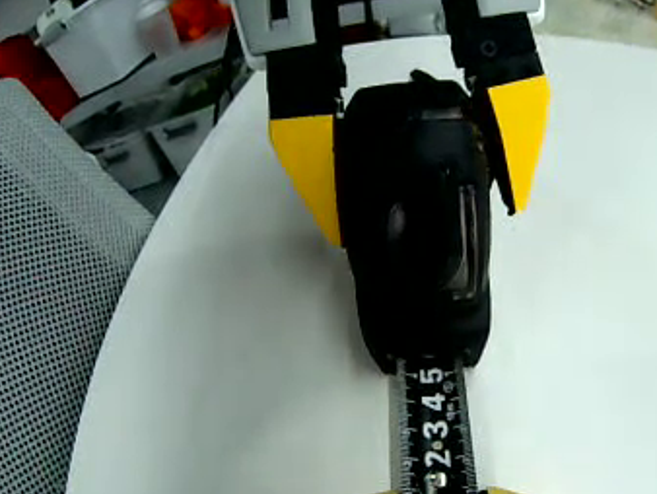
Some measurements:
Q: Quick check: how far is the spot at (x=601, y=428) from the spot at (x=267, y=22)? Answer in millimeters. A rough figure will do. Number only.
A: 180
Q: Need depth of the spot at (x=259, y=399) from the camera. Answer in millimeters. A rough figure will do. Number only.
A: 162
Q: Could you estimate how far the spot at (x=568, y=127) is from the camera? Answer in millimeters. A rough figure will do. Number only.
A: 247
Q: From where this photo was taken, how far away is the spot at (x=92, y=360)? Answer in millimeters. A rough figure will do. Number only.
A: 227
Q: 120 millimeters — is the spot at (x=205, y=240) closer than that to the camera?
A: No.
